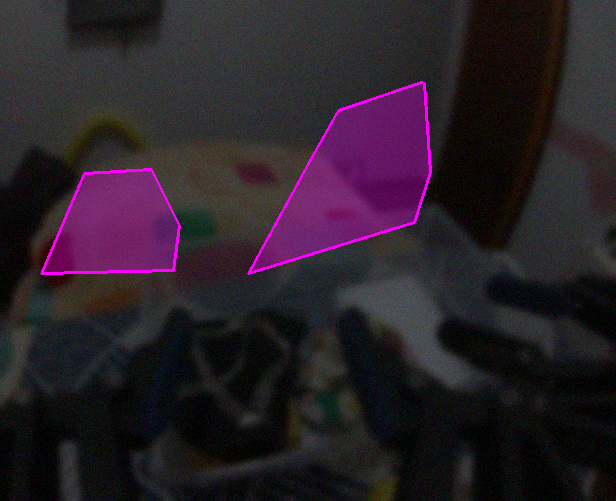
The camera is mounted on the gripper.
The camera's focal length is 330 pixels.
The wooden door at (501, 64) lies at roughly 152 centimeters from the camera.
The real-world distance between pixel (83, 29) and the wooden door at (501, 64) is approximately 223 centimeters.
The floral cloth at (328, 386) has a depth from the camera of 20 centimeters.
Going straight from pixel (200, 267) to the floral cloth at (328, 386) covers 13 centimeters.
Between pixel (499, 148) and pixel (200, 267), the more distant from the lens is pixel (499, 148).
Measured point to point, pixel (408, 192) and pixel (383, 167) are 31 centimeters apart.
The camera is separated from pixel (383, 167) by 212 centimeters.
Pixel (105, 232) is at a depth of 45 centimeters.
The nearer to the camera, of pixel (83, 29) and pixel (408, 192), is pixel (83, 29).
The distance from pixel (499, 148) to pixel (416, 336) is 198 centimeters.
